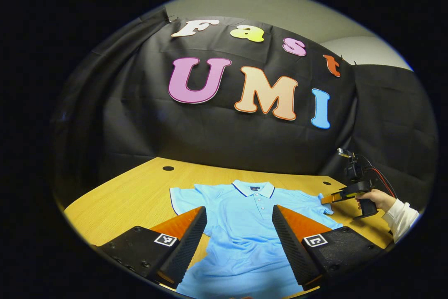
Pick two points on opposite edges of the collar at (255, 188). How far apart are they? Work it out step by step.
Real size ~ 14.1 cm
Opposite edges: (235, 187), (274, 190)
Size in the image = sqrt((274 - 235)**2 + (190 - 187)**2) = 39 px
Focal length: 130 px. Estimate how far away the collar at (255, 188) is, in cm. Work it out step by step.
Depth = focal length * real size / size in the image = 130 * 14.1 / 39 = 47.0 cm
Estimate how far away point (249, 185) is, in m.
0.488
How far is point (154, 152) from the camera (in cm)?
62.0
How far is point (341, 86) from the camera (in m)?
0.633
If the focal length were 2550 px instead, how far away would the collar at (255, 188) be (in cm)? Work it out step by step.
Depth = focal length * real size / size in the image = 2550 * 14.1 / 39 = 921.9 cm
